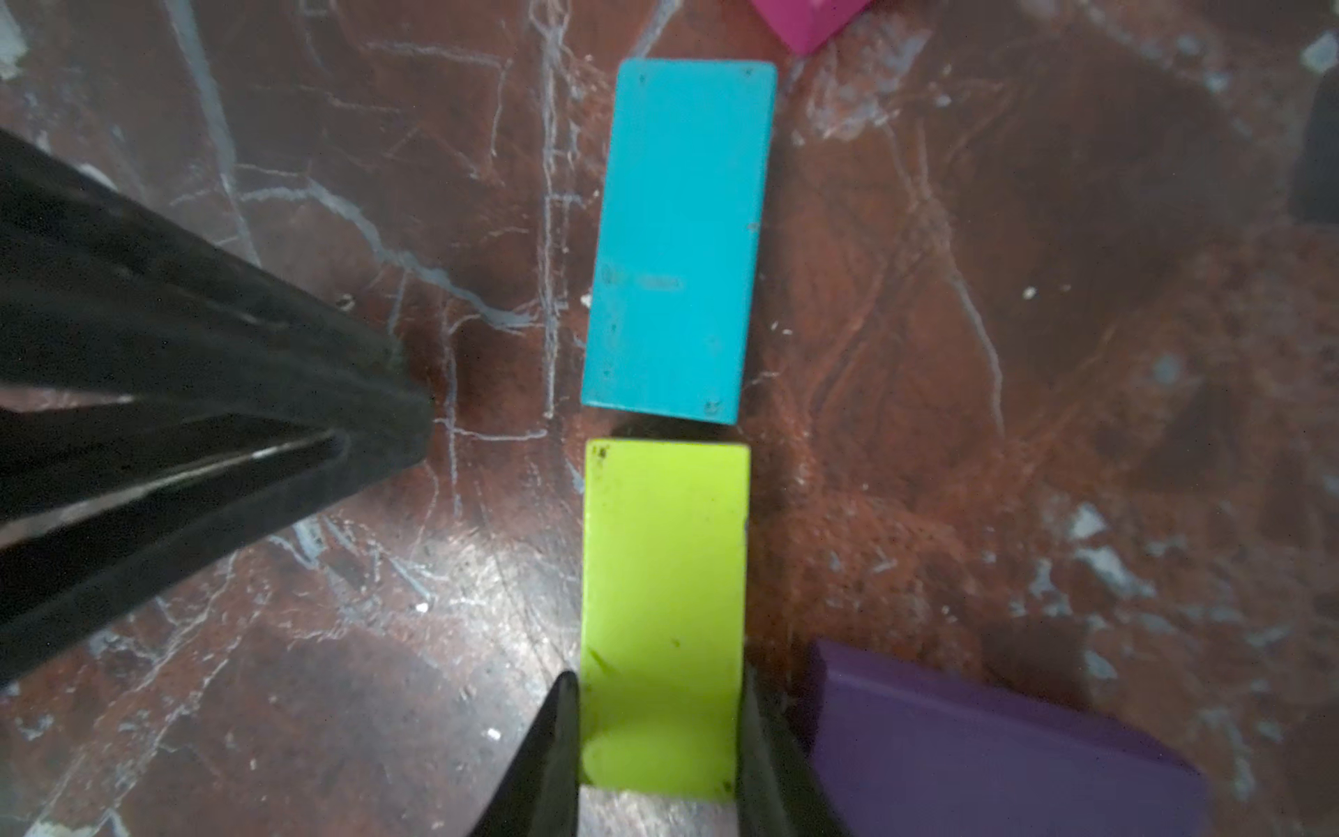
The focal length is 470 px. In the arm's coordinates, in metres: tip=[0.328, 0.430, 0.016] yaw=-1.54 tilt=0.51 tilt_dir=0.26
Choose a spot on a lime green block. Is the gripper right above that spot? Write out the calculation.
Lime green block: at (663, 601)
Spot straight below the gripper: (656, 689)
Gap right in the image ≈ 0.003 m
Gap up in the image ≈ 0.020 m
Image right, in the arm's axes = (cos(yaw), sin(yaw)) = (cos(-1.54), sin(-1.54)) = (0.031, -1.000)
Image up, in the arm's axes = (-sin(yaw), cos(yaw)) = (1.000, 0.031)
Move = gap right * image right + gap up * image up = 0.003 * (0.031, -1.000) + 0.020 * (1.000, 0.031) = (0.020, -0.002) m
New position = tip + move = (0.328, 0.430) + (0.020, -0.002) = (0.348, 0.428) m
Distance to move = sqrt(0.020^2 + (-0.002)^2) = 0.02010 m
Lined up (within 0.02 m)? 0.02010 >= 0.02, so no
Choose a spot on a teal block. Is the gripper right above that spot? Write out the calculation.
Teal block: at (678, 238)
Spot straight below the gripper: (656, 689)
Gap right in the image ≈ 0.005 m
Gap up in the image ≈ 0.081 m
Image right, in the arm's axes = (cos(yaw), sin(yaw)) = (cos(-1.54), sin(-1.54)) = (0.031, -1.000)
Image up, in the arm's axes = (-sin(yaw), cos(yaw)) = (1.000, 0.031)
Move = gap right * image right + gap up * image up = 0.005 * (0.031, -1.000) + 0.081 * (1.000, 0.031) = (0.081, -0.002) m
New position = tip + move = (0.328, 0.430) + (0.081, -0.002) = (0.409, 0.428) m
Distance to move = sqrt(0.081^2 + (-0.002)^2) = 0.081 m
Lined up (within 0.02 m)? 0.081 >= 0.02, so no
